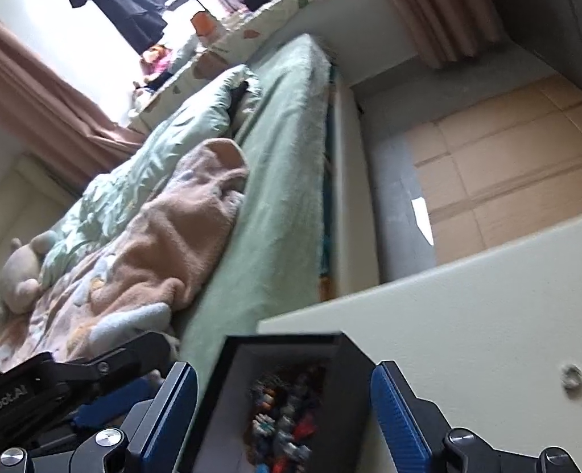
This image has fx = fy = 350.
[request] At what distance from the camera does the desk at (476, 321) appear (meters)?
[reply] 0.205 meters
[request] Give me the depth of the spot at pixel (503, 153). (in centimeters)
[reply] 86.2 centimeters
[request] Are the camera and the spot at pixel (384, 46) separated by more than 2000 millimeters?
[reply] No
